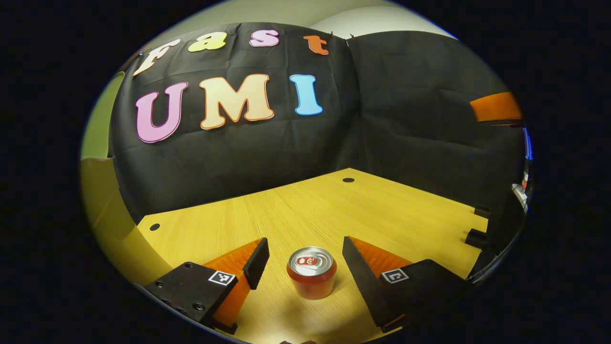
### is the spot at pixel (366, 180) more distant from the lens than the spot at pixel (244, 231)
Yes.

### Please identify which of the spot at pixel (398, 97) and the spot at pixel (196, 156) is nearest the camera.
The spot at pixel (196, 156).

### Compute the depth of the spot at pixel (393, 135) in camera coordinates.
About 711 millimeters.

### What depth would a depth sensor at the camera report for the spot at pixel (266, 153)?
About 672 millimeters.

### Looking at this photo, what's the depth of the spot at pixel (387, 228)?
About 352 millimeters.

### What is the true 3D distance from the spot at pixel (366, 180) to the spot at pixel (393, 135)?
About 335 millimeters.

